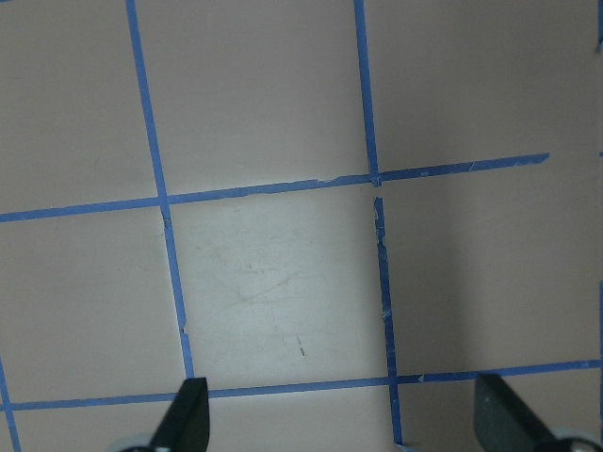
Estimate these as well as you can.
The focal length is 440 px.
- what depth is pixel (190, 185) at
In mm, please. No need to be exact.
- 491 mm
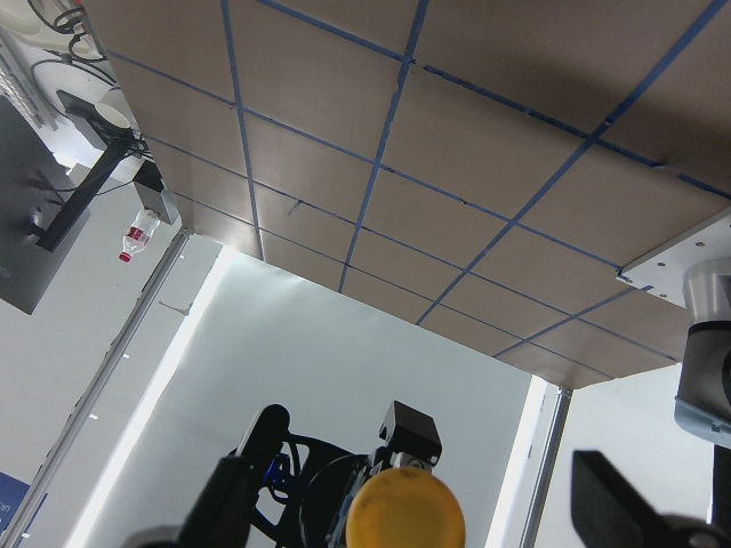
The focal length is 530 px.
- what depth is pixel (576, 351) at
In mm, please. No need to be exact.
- 1243 mm
